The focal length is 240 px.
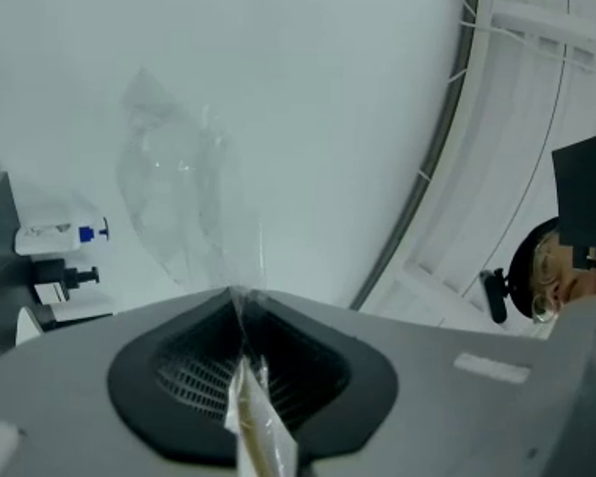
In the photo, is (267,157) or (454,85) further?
(454,85)

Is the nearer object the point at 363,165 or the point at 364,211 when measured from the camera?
the point at 363,165

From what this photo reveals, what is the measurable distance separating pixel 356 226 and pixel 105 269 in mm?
1099

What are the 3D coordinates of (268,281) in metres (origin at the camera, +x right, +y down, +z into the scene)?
(-0.111, 0.173, 0.956)

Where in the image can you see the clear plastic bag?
(178, 190)

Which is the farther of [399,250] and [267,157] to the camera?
[399,250]

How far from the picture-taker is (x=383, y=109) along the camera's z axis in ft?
2.690

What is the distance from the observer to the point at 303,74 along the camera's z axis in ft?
1.597

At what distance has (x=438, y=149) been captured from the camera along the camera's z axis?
1463 millimetres

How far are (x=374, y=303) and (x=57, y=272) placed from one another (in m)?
2.097

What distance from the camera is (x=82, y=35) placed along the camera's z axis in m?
0.164

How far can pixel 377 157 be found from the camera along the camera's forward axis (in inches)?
38.91

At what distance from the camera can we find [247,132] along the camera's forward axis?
482 mm

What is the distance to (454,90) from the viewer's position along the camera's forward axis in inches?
49.18

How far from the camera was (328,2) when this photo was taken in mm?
402

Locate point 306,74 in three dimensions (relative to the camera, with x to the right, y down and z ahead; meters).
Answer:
(0.038, -0.394, 0.493)

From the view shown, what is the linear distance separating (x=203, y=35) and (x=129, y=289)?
61.5cm

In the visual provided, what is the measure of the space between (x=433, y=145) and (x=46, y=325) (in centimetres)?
201.7
